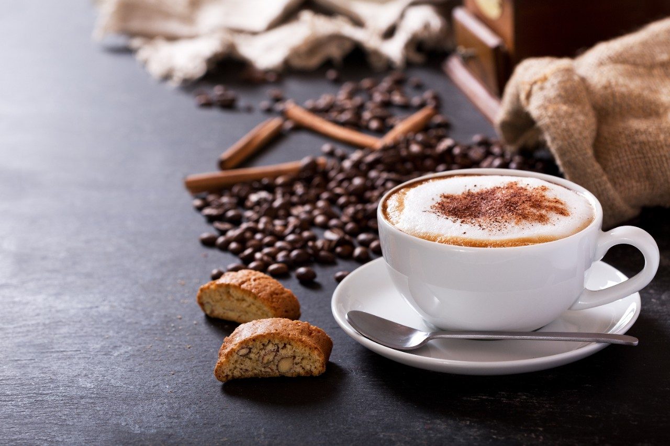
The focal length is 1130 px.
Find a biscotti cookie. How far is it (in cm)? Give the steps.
Position in the image: (272, 350)
Edges: (219, 356), (332, 344)
Size in pixels = √((332 − 219)² + (356 − 344)²) = 114 px
Actual size ≈ 5.2 cm
Distance from the camera = focal length × actual size ÷ size in pixels = 1130 × 5.2 ÷ 114 = 51.5 cm
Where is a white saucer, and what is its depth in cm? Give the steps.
Position in the image: (476, 352)
Edges: (336, 319), (623, 333)
Size in pixels = √((623 − 336)² + (333 − 319)²) = 287 px
Actual size ≈ 13.2 cm
Distance from the camera = focal length × actual size ÷ size in pixels = 1130 × 13.2 ÷ 287 = 52.0 cm
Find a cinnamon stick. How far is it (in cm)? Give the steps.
Position in the image: (241, 176)
Edges: (185, 185), (325, 161)
Size in pixels = √((325 − 185)² + (185 − 161)²) = 142 px
Actual size ≈ 9.9 cm
Distance from the camera = focal length × actual size ÷ size in pixels = 1130 × 9.9 ÷ 142 = 78.8 cm
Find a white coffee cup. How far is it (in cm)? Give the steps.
Position in the image: (507, 271)
Edges: (391, 277), (657, 263)
Size in pixels = √((657 − 391)² + (277 − 263)²) = 266 px
Actual size ≈ 11.8 cm
Distance from the camera = focal length × actual size ÷ size in pixels = 1130 × 11.8 ÷ 266 = 50.1 cm
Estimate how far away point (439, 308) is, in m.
0.511
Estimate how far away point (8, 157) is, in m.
0.890
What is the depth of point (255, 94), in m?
1.035
